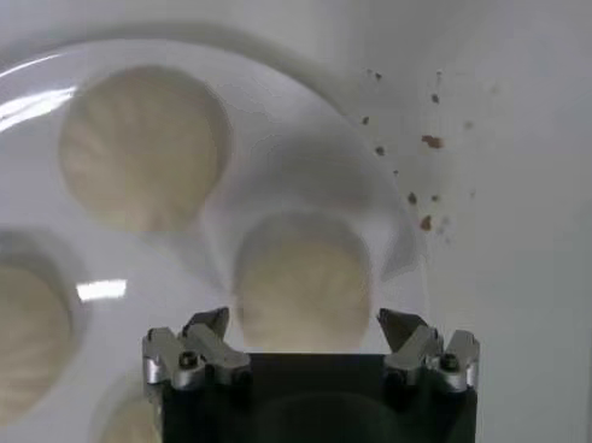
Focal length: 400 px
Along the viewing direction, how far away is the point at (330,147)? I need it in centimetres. 23.6
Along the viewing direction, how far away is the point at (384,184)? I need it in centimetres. 24.2
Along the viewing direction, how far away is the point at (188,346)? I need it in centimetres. 16.7
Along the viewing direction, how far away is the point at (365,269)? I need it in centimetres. 24.9
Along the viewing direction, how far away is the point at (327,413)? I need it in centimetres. 13.2
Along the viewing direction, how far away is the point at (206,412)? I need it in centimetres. 13.1
